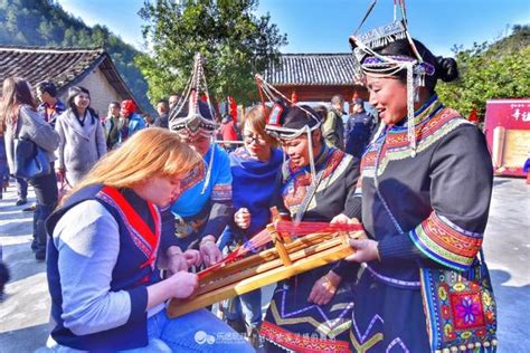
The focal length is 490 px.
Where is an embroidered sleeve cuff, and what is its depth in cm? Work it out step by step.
Location: (446, 242)
Endpoints: (413, 229), (475, 255)
Span in the image = √((475 − 413)² + (255 − 229)²) = 67 px
Physical span ≈ 20.9 cm
Depth = focal length × physical span ÷ span in the image = 490 × 20.9 ÷ 67 = 152.9 cm
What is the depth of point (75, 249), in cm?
147.5
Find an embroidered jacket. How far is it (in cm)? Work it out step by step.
Location: (427, 194)
Endpoints: (409, 282), (443, 107)
Span in the image = √((443 − 409)² + (282 − 107)²) = 178 px
Physical span ≈ 56.5 cm
Depth = focal length × physical span ÷ span in the image = 490 × 56.5 ÷ 178 = 155.5 cm
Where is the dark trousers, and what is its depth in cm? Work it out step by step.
Location: (44, 206)
Endpoints: (38, 251), (51, 169)
Span in the image = √((51 − 38)² + (251 − 169)²) = 83 px
Physical span ≈ 64.3 cm
Depth = focal length × physical span ÷ span in the image = 490 × 64.3 ÷ 83 = 379.6 cm
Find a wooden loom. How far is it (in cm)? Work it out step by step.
Location: (266, 268)
Endpoints: (168, 308), (358, 226)
Span in the image = √((358 − 168)² + (308 − 226)²) = 207 px
Physical span ≈ 72.4 cm
Depth = focal length × physical span ÷ span in the image = 490 × 72.4 ÷ 207 = 171.4 cm
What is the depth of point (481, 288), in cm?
158.8
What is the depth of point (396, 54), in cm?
163.8
